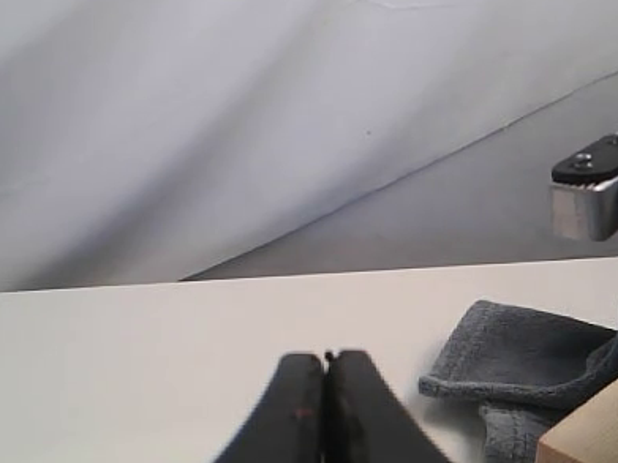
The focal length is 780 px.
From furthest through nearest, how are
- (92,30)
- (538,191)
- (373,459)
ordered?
(538,191) > (92,30) > (373,459)

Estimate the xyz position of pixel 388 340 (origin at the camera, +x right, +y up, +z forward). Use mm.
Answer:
(50, -69, 493)

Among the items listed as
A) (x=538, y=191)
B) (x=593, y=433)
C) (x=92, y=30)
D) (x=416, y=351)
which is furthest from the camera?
(x=538, y=191)

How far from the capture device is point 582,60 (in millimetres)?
740

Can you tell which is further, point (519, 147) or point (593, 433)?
point (519, 147)

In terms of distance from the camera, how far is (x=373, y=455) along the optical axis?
8.5 centimetres

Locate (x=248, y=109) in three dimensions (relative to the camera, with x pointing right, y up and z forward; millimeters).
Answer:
(-55, 111, 709)

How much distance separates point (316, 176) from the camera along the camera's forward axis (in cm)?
75.1

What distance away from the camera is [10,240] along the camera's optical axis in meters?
0.728

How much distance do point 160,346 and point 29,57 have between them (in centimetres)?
29.5

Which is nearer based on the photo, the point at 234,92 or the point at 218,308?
the point at 218,308

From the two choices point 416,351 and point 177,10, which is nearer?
point 416,351

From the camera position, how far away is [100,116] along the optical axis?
692mm

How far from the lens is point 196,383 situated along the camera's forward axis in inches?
18.57

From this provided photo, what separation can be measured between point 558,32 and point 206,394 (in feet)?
1.581

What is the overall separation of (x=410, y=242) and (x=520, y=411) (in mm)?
436

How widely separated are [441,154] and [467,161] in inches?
1.13

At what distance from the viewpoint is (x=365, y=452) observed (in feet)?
0.283

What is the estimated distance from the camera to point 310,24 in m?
0.683

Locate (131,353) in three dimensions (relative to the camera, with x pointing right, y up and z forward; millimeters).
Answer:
(-115, -79, 510)

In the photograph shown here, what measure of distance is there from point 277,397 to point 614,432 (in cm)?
21.9

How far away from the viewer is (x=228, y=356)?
1.630 ft

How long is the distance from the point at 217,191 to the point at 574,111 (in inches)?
14.09
